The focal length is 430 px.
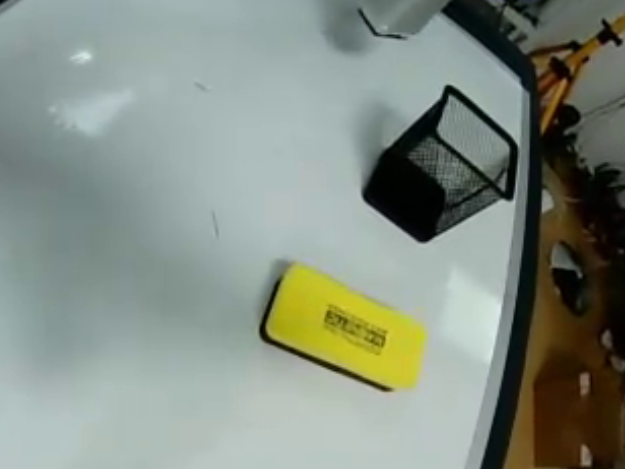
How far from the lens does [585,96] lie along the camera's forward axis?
2156 millimetres

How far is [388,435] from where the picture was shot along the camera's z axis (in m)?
0.275

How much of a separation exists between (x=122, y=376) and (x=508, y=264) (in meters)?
0.367

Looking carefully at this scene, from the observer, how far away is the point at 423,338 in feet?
0.945

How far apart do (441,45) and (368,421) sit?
0.507 metres

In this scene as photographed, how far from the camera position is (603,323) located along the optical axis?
1.859m

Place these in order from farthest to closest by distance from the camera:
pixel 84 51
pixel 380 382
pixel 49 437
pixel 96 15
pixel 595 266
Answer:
pixel 595 266, pixel 96 15, pixel 84 51, pixel 380 382, pixel 49 437

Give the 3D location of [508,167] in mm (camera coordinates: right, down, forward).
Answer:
(152, -59, 311)

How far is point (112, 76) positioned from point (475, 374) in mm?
391

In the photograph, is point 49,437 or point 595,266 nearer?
point 49,437

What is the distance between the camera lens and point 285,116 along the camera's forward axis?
359mm

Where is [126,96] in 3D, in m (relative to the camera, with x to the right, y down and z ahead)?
(-0.143, -0.115, 0.305)

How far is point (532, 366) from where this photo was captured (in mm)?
1487

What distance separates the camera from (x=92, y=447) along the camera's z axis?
19.6 centimetres

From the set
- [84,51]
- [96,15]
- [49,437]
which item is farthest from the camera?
[96,15]

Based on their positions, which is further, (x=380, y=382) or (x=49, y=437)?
(x=380, y=382)

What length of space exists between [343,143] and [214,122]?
114mm

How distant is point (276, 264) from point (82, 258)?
0.131 m

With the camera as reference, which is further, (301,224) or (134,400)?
(301,224)

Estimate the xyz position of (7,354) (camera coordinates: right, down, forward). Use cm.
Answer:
(-17.9, 5.9, 19.7)

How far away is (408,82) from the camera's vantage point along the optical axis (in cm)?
46.4

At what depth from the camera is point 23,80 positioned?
0.274 m

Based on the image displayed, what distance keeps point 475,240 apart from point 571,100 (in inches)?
97.75
